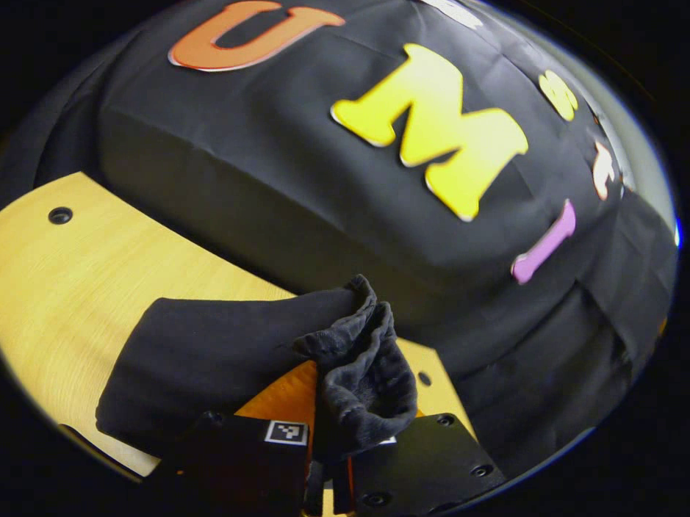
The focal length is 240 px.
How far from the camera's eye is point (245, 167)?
1.086 feet

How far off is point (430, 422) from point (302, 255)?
40.1cm

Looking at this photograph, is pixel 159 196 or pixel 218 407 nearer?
pixel 218 407

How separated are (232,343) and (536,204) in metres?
0.65

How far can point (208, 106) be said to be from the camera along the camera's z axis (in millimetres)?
260

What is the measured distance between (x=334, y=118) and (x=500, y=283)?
1.955 feet

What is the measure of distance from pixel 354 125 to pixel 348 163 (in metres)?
0.08

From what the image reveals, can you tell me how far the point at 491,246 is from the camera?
467mm

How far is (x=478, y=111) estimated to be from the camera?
314 mm

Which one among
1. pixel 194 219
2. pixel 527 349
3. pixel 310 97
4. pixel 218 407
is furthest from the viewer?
pixel 527 349

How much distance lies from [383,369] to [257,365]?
0.251 ft

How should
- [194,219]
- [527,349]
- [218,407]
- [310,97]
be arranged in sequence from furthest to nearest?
[527,349] → [194,219] → [310,97] → [218,407]

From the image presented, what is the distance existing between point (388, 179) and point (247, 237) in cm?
27.9

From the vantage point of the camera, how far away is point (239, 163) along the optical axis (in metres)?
0.32

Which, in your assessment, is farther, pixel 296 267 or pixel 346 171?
pixel 296 267

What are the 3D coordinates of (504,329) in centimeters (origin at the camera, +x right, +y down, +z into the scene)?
(56.9, 28.0, 66.0)

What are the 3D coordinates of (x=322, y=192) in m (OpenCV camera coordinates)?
(-0.037, -0.124, 0.376)

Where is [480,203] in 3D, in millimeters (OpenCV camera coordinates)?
(277, -130, 411)

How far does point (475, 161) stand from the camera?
1.201 feet

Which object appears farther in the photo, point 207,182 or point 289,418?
point 207,182

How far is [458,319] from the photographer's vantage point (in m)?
0.61

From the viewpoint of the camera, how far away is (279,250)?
0.43 metres

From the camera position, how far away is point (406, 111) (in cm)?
31.7
